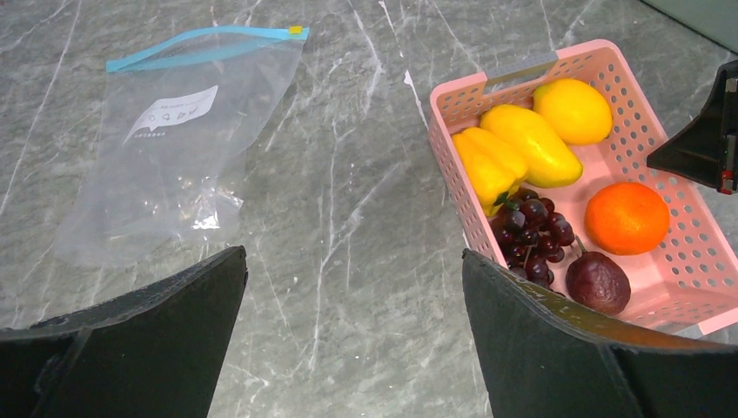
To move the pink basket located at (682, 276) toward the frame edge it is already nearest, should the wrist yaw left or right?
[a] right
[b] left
[b] left
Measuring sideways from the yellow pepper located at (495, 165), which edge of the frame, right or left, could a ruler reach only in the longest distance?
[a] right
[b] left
[b] left
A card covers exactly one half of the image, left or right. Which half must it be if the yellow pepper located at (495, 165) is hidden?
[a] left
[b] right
[b] right
